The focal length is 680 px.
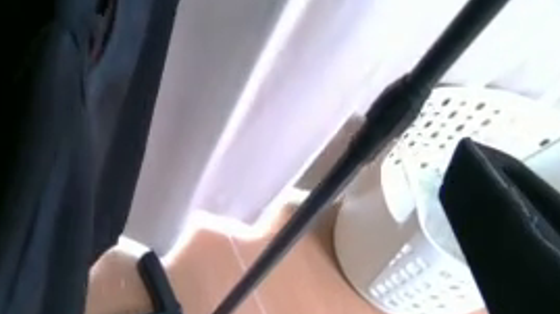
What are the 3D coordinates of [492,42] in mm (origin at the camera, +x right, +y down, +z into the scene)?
(318, -175, 1139)

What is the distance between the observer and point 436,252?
3.635 ft

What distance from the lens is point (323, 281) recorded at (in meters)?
1.370

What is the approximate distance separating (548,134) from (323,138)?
1.650 feet

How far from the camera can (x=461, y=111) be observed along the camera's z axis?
134.4cm

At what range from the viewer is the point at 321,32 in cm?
88.9

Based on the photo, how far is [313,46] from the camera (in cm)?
91.4

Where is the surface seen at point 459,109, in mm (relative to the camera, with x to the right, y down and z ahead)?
(318, -86, 1337)

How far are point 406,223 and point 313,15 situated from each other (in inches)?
15.96

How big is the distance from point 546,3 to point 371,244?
0.464 metres

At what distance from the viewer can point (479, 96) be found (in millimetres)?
1315

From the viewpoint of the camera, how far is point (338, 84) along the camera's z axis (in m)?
0.968

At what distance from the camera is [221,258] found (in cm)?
132.8

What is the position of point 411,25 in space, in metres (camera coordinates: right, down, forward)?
(0.153, -0.158, 0.879)

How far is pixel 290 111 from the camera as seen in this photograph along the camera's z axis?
103.1 centimetres
